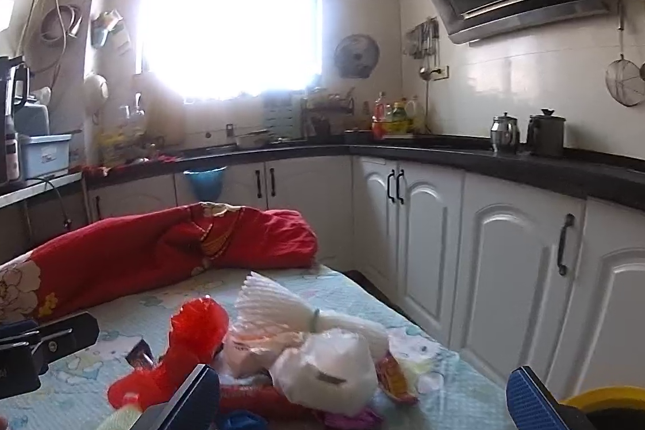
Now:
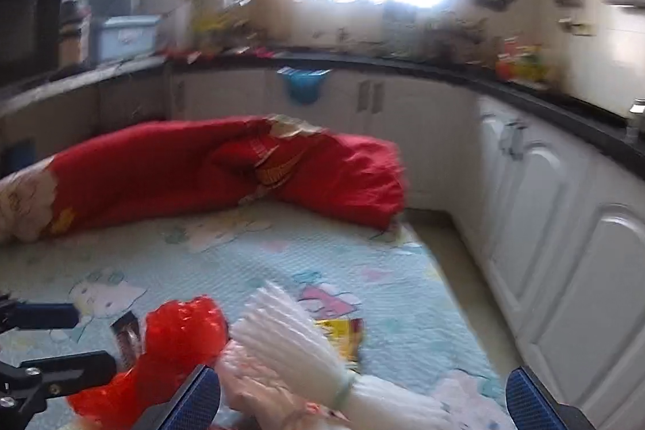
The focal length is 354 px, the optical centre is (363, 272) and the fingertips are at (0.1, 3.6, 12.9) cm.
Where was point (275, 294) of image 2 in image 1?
[257, 277]
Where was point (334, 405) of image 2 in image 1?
[311, 325]
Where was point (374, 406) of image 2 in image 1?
[335, 320]
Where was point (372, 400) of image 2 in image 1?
[333, 318]
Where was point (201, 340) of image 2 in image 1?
[215, 319]
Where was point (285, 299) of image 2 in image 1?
[264, 279]
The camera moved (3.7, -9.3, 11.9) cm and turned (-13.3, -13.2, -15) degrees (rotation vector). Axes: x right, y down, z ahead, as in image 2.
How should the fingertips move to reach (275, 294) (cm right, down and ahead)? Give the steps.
Same point in image 1: (257, 277)
Lens distortion: small
With the camera's turn undone = (257, 277) rotated by (13.3, 13.2, 15) degrees = (352, 179)
Disparity in y = 179 - 294 = -115 px
Pixels from centre = 179 - 272 = -93 px
Depth = (focal length * move down - pixels from centre * move ahead) / disparity = (354 * (-9.3) - (-93) * 11.9) / (-115) = (-3292.2 - (-1106.7)) / (-115) = -2185.5 / (-115) = 19.0 cm
Right of the camera ≈ -4.9 cm
Down from the camera ≈ 1.2 cm
From the fingertips = (right, down, depth) - fingertips = (-4.9, 1.2, 19.0) - (0.1, 3.6, 12.9) = (-5.0, -2.4, 6.1) cm
Is that point where the fingertips would close? no
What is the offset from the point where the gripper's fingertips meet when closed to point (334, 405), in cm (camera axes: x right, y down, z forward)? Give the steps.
Same point in image 1: (311, 325)
Lens distortion: small
With the camera's turn undone = (311, 325) rotated by (13.3, 13.2, 15) degrees = (391, 238)
Disparity in y = 238 - 405 = -167 px
Pixels from centre = 238 - 272 = -34 px
Depth = (focal length * move down - pixels from centre * move ahead) / disparity = (354 * (-9.3) - (-34) * 11.9) / (-167) = (-3292.2 - (-404.6)) / (-167) = -2887.6 / (-167) = 17.3 cm
Right of the camera ≈ -1.5 cm
Down from the camera ≈ 6.8 cm
From the fingertips = (right, down, depth) - fingertips = (-1.5, 6.8, 17.3) - (0.1, 3.6, 12.9) = (-1.6, 3.2, 4.4) cm
Is that point where the fingertips would close? no
